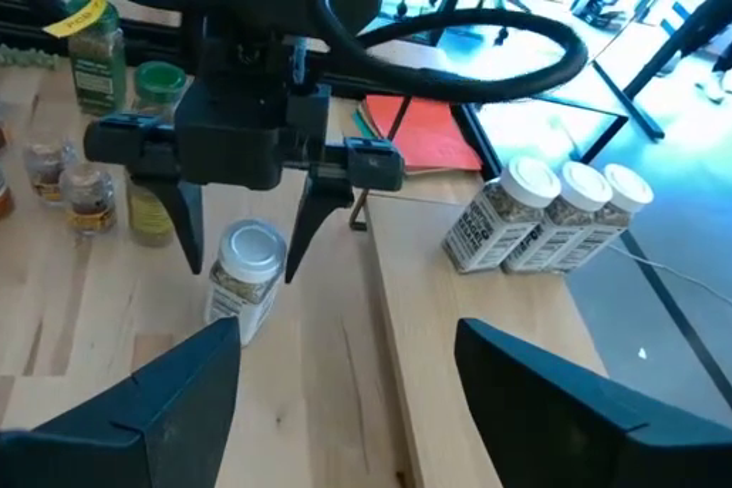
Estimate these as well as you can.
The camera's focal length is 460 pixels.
- Left/right offset of the white lid at (252, 242) with respect to the end effector?
- Around 47 mm to the left.
- For the TCP to reach the green-lidded jar at (97, 43), what translation is needed in the TCP frame?
- You'd move 210 mm to the left, 96 mm up and 380 mm forward.
- What forward distance along the gripper's axis separates the fingertips from the white lid at (252, 242)?
- The white lid at (252, 242): 194 mm.
